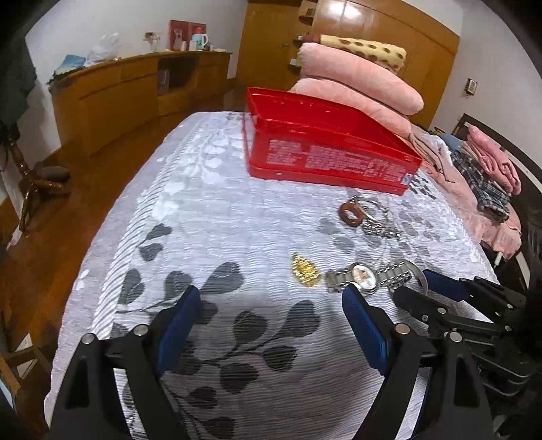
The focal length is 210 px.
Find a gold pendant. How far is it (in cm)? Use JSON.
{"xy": [304, 269], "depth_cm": 15.5}
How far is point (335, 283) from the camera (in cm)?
14.8
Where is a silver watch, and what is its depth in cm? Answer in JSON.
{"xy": [394, 275], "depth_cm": 16.1}
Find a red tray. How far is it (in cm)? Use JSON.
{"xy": [300, 138], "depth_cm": 19.5}
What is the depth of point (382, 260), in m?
0.18
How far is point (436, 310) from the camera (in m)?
0.10
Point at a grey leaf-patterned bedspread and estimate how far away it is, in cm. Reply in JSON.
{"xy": [271, 363], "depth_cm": 10.4}
